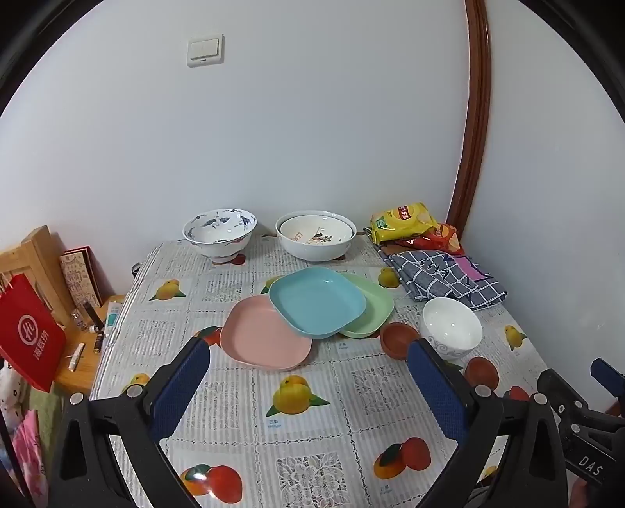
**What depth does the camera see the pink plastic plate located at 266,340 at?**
approximately 37.3 centimeters

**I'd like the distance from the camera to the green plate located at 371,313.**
approximately 43.7 centimeters

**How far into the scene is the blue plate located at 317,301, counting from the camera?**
approximately 40.7 centimeters

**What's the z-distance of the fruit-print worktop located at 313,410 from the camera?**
approximately 28.5 centimeters

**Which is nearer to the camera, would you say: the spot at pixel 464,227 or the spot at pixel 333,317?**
the spot at pixel 333,317

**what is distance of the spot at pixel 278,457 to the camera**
approximately 22.7 centimeters

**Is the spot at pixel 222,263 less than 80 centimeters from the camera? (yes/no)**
yes

